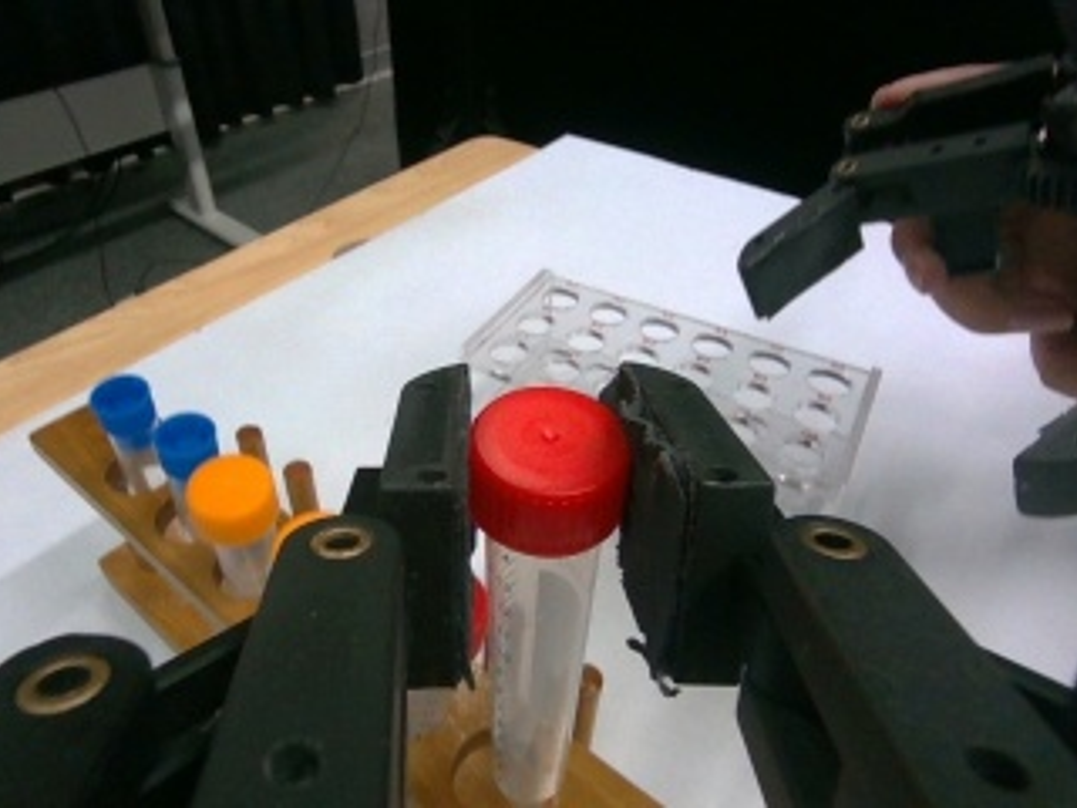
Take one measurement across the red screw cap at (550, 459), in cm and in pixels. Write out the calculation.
True size ≈ 2.1 cm
Opposite edges: (550, 388), (550, 557)
Apparent size = 557 - 388 = 169 px
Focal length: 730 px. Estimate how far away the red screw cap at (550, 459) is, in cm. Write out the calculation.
Distance from the camera = focal length · true size / apparent size = 730 · 2.1 / 169 = 9.1 cm
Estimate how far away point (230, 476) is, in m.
0.176
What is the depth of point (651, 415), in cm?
8.6
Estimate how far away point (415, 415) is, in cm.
8.5
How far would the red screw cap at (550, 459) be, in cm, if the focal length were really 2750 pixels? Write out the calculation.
Distance from the camera = focal length · true size / apparent size = 2750 · 2.1 / 169 = 34.2 cm
